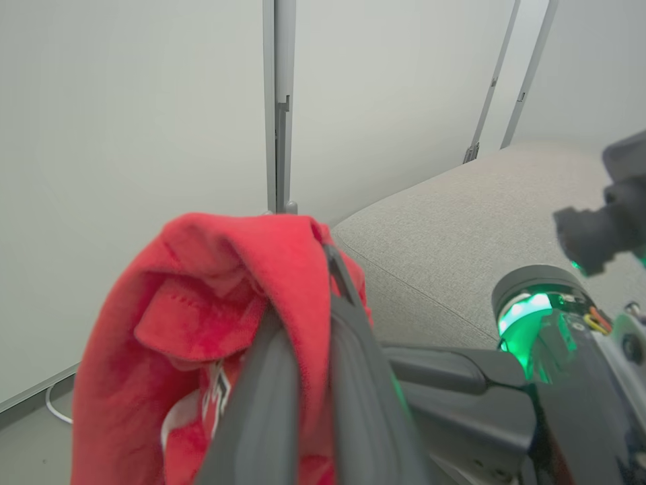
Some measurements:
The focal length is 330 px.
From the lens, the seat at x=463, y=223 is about 542 millimetres away.
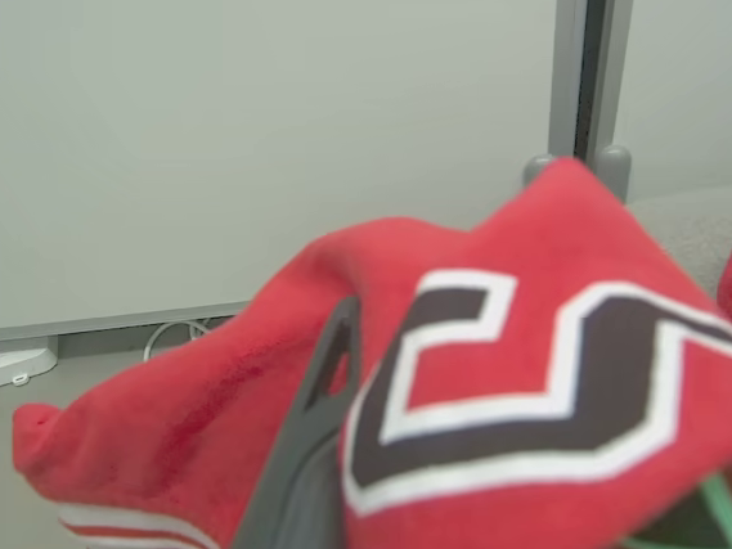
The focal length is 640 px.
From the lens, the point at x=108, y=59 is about 621 millimetres away.
